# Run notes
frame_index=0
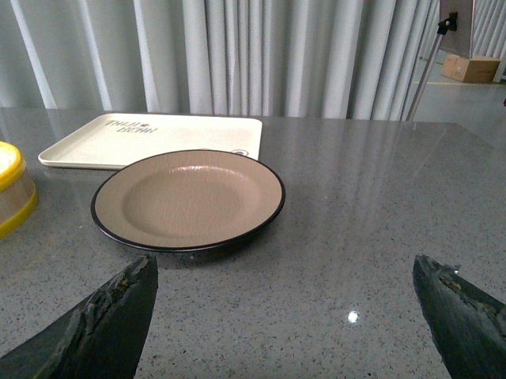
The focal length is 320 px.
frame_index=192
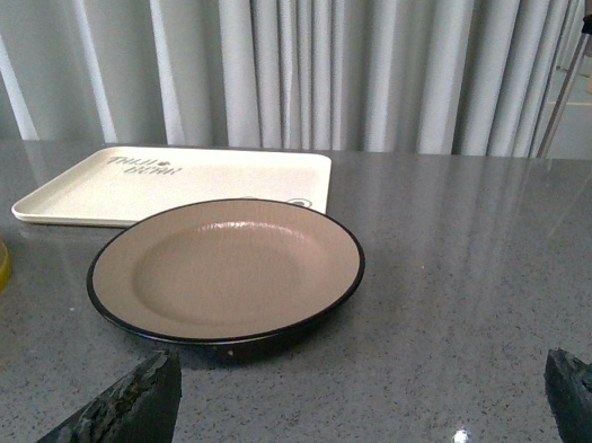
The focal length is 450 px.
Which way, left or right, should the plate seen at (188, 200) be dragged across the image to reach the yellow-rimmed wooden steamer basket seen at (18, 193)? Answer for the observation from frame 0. Left
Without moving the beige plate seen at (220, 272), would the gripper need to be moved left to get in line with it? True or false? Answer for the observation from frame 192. True
